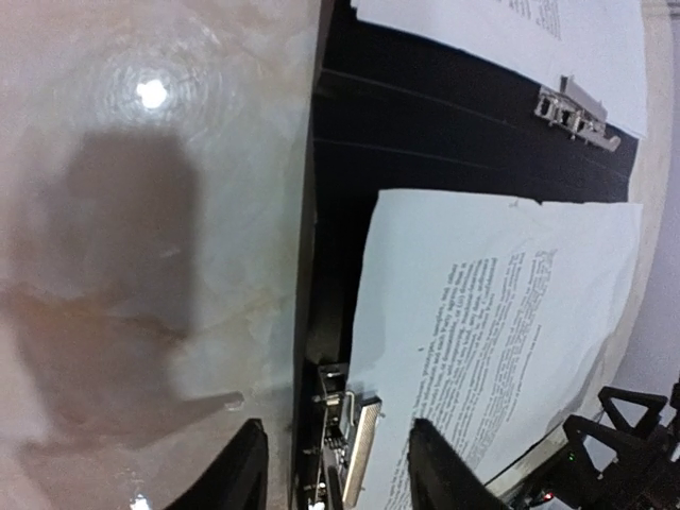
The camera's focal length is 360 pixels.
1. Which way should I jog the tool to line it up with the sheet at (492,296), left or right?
Right.
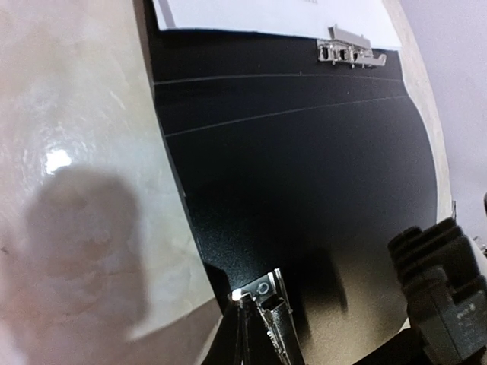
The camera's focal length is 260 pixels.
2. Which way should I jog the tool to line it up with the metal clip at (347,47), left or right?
Right.
